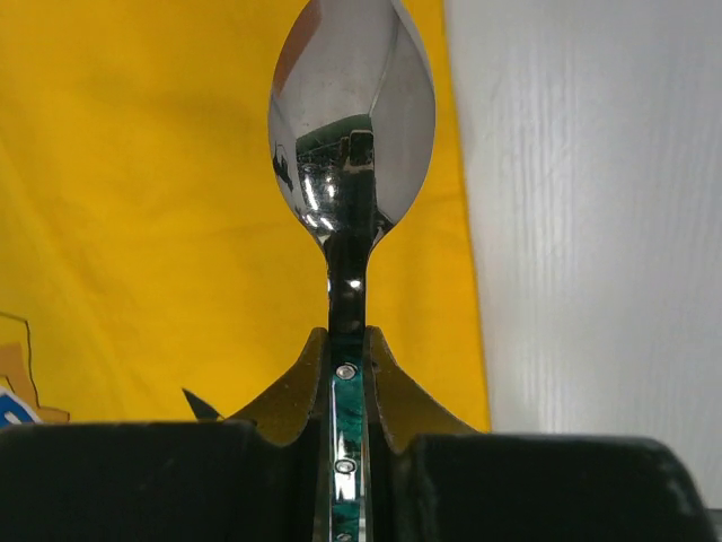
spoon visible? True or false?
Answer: true
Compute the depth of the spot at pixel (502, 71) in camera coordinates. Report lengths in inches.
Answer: 8.0
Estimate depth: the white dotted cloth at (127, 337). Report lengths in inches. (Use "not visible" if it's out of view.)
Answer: not visible
